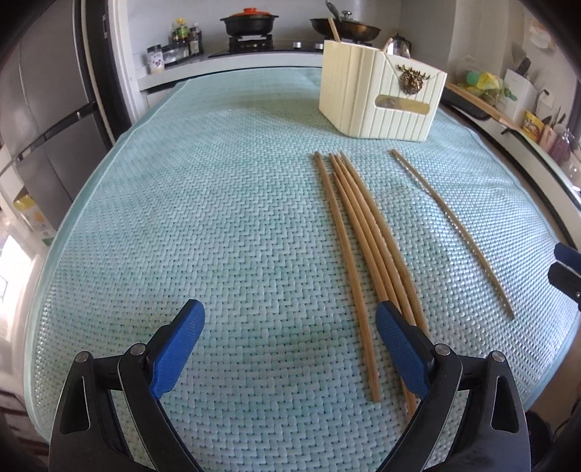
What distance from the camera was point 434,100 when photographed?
219mm

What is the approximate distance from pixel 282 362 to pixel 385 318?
60 millimetres

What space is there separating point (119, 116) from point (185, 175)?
0.685 metres

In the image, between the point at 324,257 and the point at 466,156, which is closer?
the point at 324,257

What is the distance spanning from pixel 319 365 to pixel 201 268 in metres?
0.100

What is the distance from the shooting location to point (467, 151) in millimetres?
297

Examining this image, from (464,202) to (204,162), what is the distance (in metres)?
0.305

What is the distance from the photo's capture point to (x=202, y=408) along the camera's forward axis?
91 millimetres

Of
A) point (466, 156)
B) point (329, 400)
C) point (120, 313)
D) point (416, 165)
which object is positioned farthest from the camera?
point (466, 156)

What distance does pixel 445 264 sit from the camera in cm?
14.8

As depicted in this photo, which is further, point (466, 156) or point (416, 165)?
point (466, 156)

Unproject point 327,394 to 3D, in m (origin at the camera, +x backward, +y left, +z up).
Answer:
(-0.099, -0.021, -0.083)

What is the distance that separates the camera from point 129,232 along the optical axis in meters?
0.166

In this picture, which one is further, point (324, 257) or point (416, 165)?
point (416, 165)

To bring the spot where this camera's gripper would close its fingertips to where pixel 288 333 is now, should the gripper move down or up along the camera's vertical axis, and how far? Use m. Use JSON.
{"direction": "down", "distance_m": 0.019}

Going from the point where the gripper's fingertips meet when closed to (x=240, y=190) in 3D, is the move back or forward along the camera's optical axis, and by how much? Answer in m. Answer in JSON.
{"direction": "forward", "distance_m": 0.066}

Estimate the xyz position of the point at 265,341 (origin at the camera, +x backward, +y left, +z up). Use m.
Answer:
(-0.118, 0.013, -0.057)

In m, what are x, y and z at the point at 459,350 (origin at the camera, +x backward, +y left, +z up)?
(-0.105, -0.116, -0.075)

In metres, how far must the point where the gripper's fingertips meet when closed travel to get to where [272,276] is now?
0.021

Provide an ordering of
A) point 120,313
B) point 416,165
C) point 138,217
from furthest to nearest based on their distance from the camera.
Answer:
point 416,165
point 138,217
point 120,313

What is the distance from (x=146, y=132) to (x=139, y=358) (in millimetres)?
375

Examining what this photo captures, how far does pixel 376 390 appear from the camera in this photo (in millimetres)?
97

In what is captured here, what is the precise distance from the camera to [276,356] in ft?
0.370

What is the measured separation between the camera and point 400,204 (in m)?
0.186

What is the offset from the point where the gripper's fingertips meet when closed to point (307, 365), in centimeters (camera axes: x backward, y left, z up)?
(2.1, -1.1, -3.4)

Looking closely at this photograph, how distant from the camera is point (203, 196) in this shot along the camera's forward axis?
194 mm

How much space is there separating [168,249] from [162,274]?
0.84 inches
